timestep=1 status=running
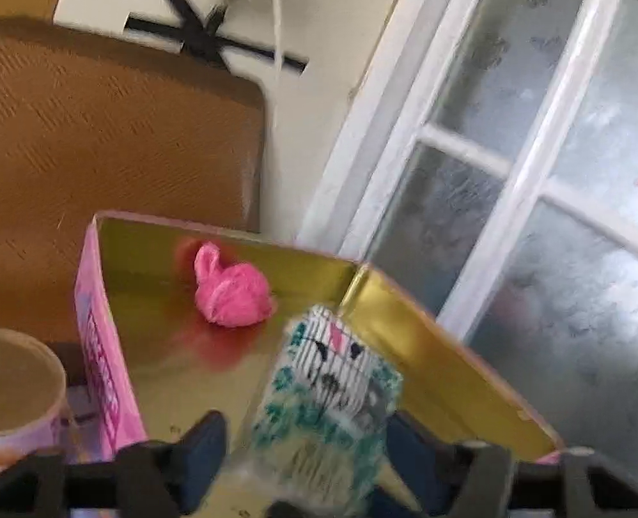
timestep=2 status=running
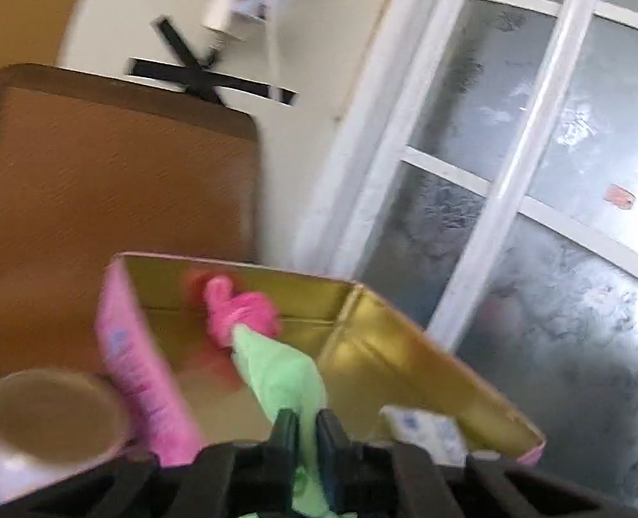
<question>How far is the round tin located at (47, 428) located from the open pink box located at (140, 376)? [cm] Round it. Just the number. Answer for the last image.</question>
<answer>7</answer>
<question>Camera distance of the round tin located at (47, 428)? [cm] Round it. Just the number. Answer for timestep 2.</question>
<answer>21</answer>
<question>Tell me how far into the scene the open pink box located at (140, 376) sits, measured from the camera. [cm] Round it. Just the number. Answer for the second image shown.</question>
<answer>27</answer>
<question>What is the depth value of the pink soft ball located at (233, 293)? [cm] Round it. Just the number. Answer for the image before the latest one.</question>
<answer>39</answer>
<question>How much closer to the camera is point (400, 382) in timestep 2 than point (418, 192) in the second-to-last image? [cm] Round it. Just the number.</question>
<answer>11</answer>
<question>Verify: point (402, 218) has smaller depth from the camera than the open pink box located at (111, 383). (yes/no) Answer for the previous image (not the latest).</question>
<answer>No</answer>
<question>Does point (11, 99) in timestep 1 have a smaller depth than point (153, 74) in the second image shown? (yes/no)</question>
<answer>Yes</answer>
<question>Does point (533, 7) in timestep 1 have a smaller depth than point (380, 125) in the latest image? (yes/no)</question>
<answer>Yes</answer>
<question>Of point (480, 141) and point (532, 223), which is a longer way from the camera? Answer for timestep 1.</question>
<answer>point (480, 141)</answer>
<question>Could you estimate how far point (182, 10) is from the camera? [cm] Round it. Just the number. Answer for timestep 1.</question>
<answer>41</answer>
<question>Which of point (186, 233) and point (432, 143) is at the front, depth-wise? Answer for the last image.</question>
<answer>point (186, 233)</answer>
